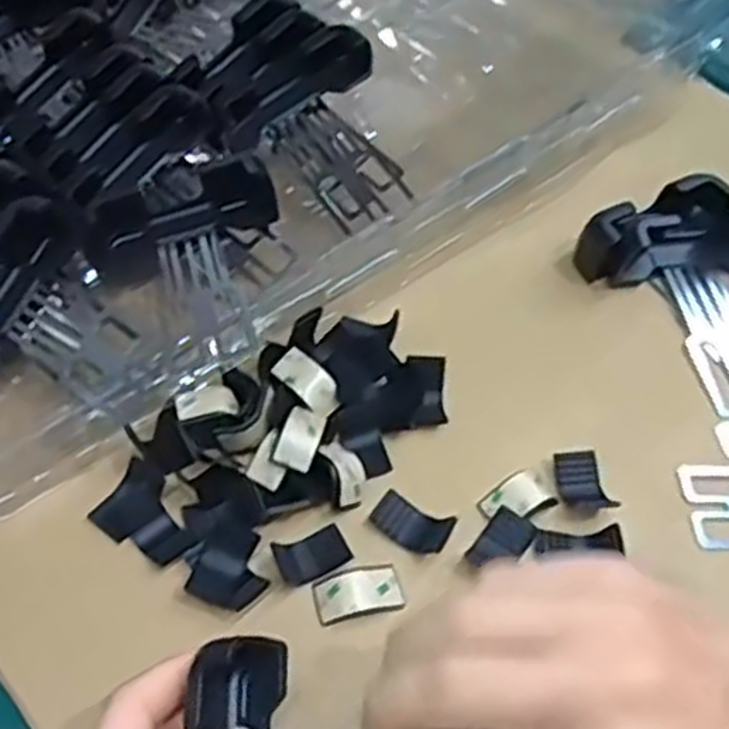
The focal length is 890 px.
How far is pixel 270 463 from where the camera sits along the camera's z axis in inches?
16.40

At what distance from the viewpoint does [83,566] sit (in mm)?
386

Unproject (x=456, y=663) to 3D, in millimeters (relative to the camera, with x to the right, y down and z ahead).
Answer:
(27, 87, 259)

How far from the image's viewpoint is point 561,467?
0.446m

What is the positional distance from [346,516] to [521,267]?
19.1 cm

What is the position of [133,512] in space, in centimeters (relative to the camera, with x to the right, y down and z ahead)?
(-10.6, 6.8, 39.5)

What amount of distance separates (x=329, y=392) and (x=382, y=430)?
0.107 ft

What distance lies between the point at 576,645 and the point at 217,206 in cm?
29.6

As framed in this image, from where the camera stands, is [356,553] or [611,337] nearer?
[356,553]

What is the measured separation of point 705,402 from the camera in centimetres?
48.8

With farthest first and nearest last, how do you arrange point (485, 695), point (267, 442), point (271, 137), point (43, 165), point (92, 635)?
point (271, 137)
point (43, 165)
point (267, 442)
point (92, 635)
point (485, 695)

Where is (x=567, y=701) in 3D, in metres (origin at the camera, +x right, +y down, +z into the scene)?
(0.057, 0.095, 0.252)

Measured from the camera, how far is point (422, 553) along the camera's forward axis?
1.340ft

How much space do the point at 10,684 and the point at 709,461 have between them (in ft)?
1.139

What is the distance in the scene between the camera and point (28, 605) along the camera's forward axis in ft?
1.223

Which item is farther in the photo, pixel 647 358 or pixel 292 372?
pixel 647 358

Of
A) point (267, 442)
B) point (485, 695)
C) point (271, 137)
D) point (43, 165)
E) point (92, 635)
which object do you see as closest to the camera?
point (485, 695)

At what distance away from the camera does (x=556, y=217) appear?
54.5cm

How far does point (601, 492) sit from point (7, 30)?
459 mm

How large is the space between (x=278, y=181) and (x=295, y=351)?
0.120 meters

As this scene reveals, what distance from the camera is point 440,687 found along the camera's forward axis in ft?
0.836

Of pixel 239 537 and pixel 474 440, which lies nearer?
pixel 239 537

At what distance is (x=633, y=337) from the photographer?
507mm
